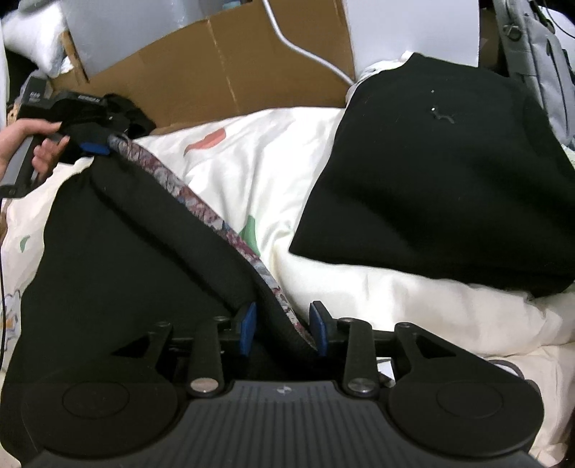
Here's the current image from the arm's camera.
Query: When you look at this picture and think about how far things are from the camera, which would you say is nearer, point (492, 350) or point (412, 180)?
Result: point (492, 350)
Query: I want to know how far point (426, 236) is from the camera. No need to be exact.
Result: ~166 mm
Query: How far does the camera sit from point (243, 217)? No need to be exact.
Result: ~249 mm
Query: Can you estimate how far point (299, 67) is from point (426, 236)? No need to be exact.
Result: ~344 mm
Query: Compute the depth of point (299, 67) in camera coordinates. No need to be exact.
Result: ~358 mm
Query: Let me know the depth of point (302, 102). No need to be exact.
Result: ~412 mm
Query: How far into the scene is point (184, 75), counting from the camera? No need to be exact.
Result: ~441 mm
